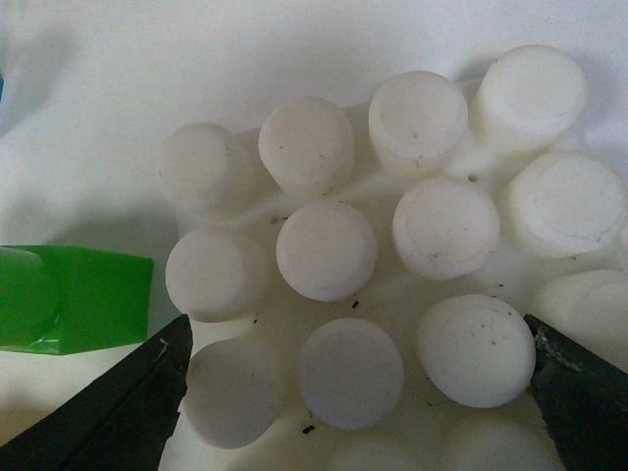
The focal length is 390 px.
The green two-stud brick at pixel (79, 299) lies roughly 7.6 cm from the fingertips.
